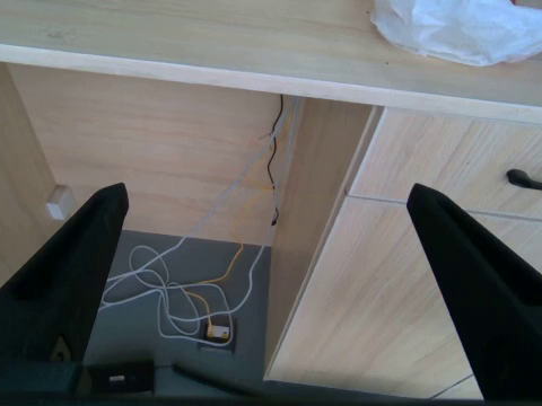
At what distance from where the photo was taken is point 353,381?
1005mm

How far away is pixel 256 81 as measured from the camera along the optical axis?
0.360m

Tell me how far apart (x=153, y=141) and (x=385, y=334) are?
29.68 inches

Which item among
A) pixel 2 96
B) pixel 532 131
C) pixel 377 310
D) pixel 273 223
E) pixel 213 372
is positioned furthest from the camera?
pixel 273 223

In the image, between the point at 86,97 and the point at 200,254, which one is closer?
the point at 86,97

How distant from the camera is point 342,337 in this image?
0.798 metres

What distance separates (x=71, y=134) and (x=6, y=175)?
19.7 centimetres

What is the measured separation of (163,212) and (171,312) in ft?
1.080

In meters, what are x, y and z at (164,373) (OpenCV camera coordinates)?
(-0.308, 0.496, 1.075)

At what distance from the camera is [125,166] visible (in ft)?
3.652

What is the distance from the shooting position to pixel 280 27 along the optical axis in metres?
0.438

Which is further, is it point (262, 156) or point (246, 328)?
point (246, 328)

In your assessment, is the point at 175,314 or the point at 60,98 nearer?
the point at 60,98

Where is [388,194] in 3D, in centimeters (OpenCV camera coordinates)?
(14.2, -0.9, 47.4)

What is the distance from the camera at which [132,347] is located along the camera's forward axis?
110.7cm

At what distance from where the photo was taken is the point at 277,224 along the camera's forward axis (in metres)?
1.185

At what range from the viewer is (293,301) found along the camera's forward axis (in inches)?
29.10

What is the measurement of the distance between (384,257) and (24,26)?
532mm

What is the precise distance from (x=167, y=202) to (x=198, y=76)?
0.918 meters

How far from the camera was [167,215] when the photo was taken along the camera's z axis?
1.278 meters

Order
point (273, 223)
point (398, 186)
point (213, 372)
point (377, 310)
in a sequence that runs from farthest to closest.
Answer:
point (273, 223), point (213, 372), point (377, 310), point (398, 186)

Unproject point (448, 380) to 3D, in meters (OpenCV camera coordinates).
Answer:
(0.429, 0.432, 0.948)

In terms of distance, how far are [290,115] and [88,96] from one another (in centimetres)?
51.3
